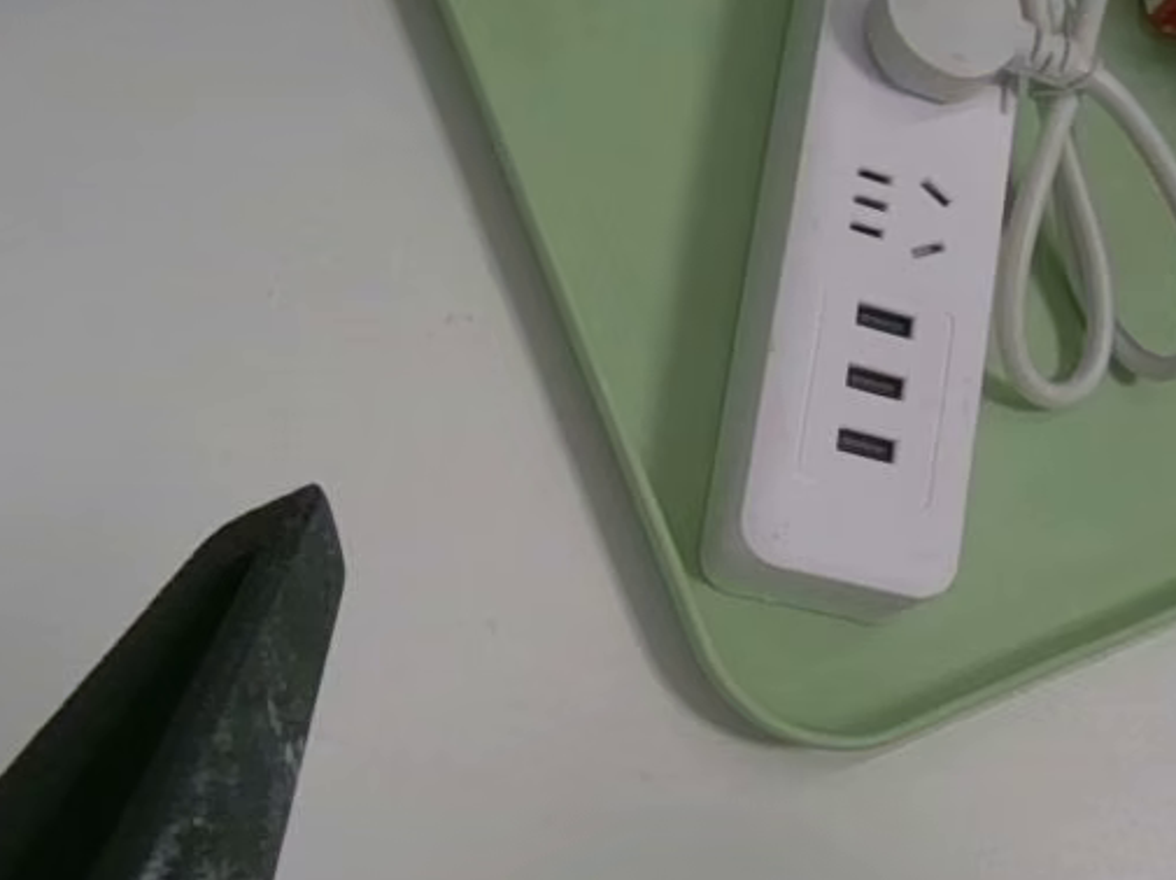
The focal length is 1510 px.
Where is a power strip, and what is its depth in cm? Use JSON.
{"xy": [855, 373], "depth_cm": 31.2}
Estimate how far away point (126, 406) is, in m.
0.299
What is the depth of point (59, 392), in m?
0.295
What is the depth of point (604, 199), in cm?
33.4
